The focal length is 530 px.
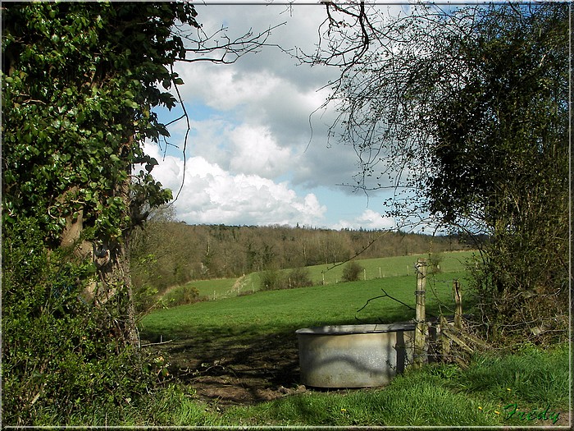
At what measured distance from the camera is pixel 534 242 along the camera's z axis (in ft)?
22.6

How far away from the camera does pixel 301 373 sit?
780 cm

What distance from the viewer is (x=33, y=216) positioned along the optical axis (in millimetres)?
4355

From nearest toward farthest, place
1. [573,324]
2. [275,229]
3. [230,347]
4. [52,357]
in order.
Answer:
[52,357] < [573,324] < [230,347] < [275,229]

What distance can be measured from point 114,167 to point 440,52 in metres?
5.12

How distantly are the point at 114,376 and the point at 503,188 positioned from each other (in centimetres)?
545

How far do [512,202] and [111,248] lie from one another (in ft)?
16.8

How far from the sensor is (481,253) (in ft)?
24.0

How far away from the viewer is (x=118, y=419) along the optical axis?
4090mm

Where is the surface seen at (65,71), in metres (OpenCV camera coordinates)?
(-1.88, -1.23, 4.53)

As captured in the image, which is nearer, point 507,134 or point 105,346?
point 105,346

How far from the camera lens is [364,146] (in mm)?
7957

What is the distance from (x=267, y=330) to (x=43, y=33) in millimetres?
12198

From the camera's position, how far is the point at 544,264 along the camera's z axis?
6.91 metres

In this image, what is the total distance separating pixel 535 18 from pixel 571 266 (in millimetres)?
3379

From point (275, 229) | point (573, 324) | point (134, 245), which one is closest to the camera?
point (134, 245)

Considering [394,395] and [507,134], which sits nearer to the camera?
[394,395]

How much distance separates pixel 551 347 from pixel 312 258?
1161 inches

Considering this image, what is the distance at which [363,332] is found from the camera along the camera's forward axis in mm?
7246

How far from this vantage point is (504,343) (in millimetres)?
6781

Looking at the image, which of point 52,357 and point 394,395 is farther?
point 394,395

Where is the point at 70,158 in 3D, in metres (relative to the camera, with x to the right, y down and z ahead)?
(-1.79, -0.47, 4.41)

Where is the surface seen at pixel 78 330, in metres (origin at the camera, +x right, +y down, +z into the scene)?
(-1.60, 0.88, 4.08)
